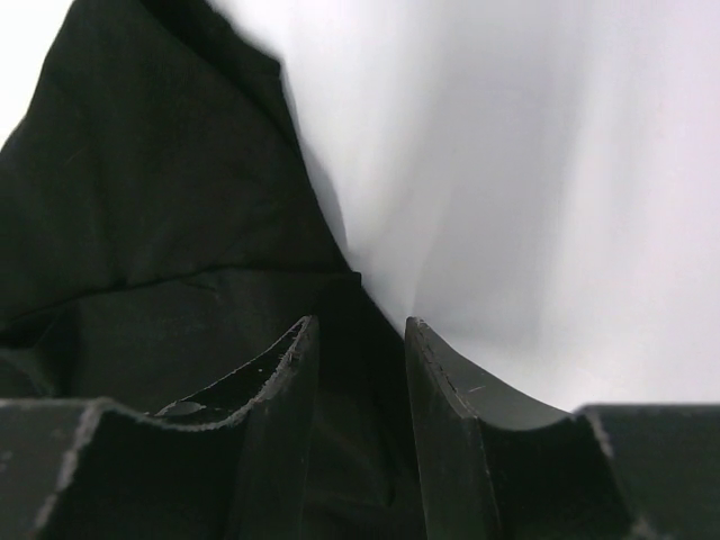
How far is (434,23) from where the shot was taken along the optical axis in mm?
123

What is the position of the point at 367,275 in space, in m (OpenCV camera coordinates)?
(0.001, 0.001, 0.156)

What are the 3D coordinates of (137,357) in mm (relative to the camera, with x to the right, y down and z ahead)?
(-97, 36, 187)

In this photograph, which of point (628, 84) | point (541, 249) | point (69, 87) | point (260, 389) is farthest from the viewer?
point (69, 87)

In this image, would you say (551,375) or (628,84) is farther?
(551,375)

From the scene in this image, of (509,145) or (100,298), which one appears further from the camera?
(100,298)

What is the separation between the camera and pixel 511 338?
0.472 ft

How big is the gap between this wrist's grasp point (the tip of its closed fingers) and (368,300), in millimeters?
11

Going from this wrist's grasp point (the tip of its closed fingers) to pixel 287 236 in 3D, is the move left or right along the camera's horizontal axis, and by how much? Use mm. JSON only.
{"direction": "left", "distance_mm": 26}

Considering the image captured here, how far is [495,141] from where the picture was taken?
0.127m

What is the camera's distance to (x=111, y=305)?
0.182 metres

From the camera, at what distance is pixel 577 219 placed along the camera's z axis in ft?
0.412

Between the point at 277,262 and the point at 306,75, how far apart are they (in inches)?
2.52

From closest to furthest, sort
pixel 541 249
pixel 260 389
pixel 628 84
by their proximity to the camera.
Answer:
pixel 260 389 → pixel 628 84 → pixel 541 249

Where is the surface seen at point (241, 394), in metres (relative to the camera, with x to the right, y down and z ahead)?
(-0.023, 0.022, 0.081)

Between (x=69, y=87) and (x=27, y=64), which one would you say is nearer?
(x=69, y=87)

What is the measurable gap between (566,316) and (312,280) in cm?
8.5

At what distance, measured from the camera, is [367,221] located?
5.89 inches

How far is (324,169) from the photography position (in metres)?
0.149

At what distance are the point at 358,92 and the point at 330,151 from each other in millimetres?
21

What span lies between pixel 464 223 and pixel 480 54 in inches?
1.90

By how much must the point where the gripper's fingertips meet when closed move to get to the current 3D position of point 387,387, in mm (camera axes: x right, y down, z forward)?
(9, 25, 13)

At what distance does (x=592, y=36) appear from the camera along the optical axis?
111 mm

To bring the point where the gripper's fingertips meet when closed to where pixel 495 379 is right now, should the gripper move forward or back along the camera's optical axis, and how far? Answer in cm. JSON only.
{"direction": "back", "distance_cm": 5.9}

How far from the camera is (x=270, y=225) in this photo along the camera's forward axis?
6.16 inches

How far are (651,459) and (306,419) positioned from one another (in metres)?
0.091

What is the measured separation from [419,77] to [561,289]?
7.7 cm
